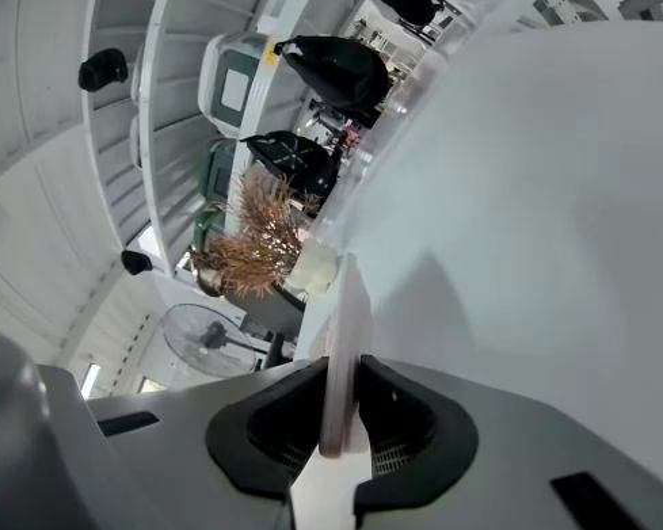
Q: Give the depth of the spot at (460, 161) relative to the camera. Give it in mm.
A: 163 millimetres
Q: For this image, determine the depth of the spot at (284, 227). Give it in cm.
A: 37.0 centimetres
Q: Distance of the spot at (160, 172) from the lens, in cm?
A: 72.1 centimetres
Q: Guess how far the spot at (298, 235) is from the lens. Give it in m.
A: 0.393 metres
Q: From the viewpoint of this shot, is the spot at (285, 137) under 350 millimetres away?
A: Nope
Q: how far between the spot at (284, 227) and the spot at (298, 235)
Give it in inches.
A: 1.4 inches
